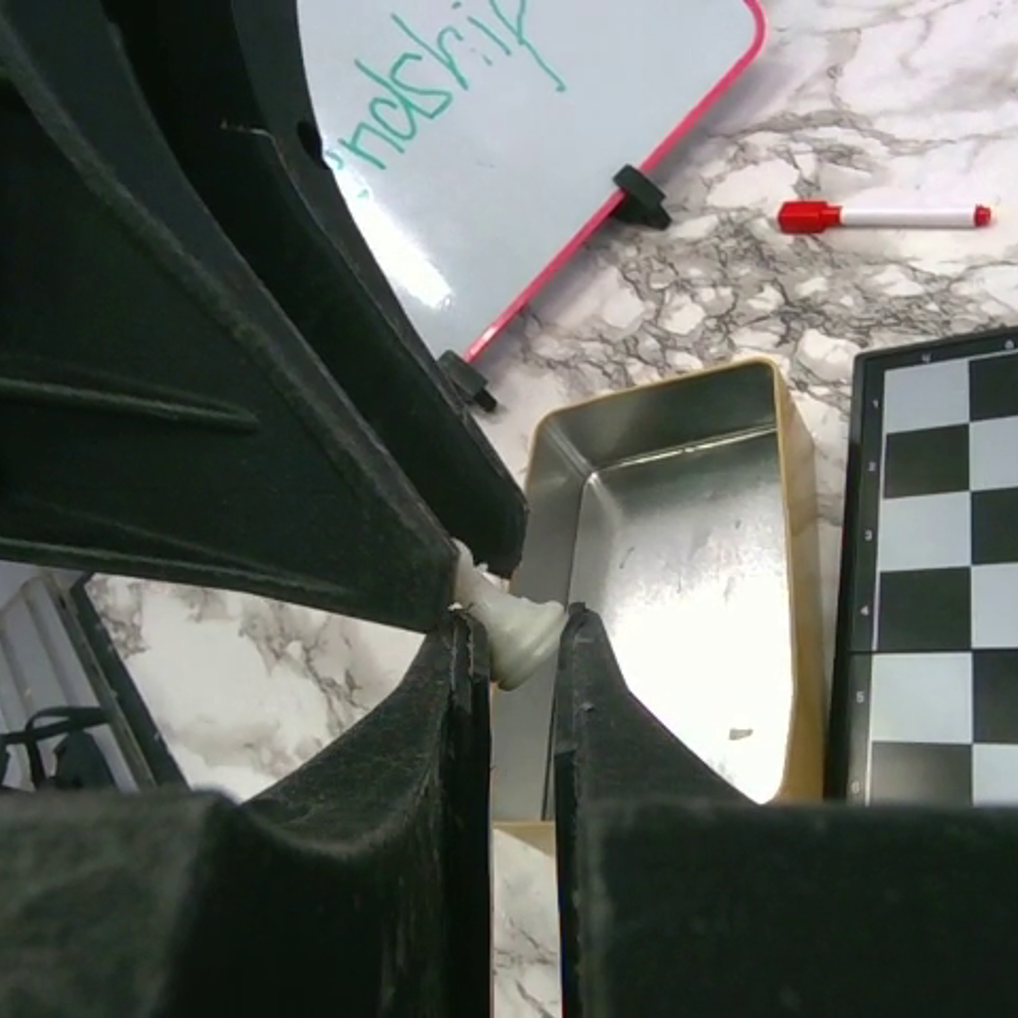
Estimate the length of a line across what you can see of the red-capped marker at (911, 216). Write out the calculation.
Actual size: about 10.3 cm
Edge pixels: (777, 216), (991, 216)
Size in pixels = 991 - 777 = 214 px
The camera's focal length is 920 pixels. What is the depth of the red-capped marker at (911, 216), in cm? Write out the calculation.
Depth = focal length * actual size / size in pixels = 920 * 10.3 / 214 = 44.3 cm
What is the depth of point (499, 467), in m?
0.151
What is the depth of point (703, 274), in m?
0.502
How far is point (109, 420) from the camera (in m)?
0.128
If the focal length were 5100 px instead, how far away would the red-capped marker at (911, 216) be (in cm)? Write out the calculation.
Depth = focal length * actual size / size in pixels = 5100 * 10.3 / 214 = 245.5 cm
